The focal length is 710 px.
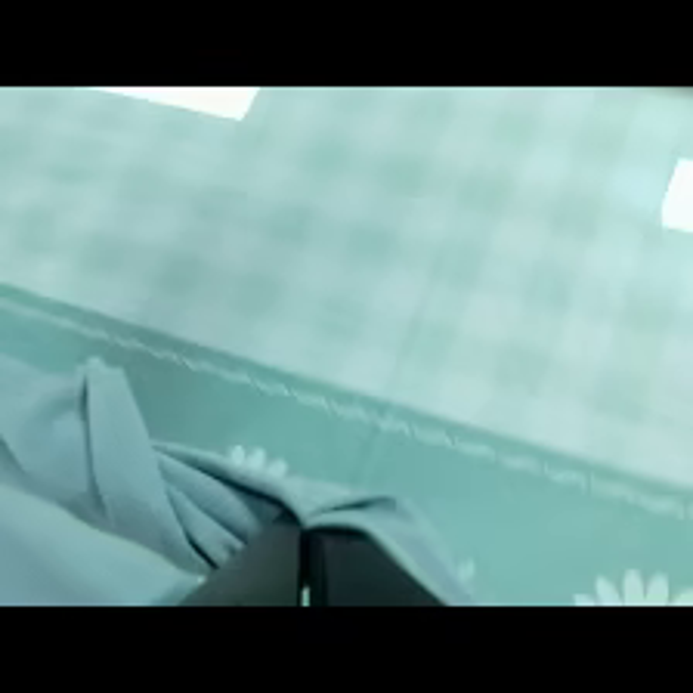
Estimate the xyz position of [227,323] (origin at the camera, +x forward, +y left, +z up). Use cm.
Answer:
(61.2, 6.3, 5.3)

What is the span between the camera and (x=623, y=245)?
59.3cm

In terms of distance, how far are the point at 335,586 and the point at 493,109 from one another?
23.64 inches

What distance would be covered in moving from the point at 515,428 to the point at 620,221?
20.3 centimetres

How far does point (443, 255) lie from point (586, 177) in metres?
0.14

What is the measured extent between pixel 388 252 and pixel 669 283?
0.755ft

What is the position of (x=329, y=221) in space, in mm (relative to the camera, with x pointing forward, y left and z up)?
(630, -25, 146)

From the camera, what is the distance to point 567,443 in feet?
1.81

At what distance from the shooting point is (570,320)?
58.2 centimetres

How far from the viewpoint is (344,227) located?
0.63m

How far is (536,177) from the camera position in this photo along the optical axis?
0.62 m

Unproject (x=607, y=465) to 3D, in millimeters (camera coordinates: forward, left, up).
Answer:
(542, -234, -62)

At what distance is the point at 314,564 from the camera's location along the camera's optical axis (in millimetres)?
176

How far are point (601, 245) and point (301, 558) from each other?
0.52 metres

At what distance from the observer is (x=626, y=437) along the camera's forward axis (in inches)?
21.62

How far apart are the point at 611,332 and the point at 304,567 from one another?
0.48 metres

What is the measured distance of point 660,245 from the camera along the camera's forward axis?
59.0 cm

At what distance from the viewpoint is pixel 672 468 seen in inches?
21.06
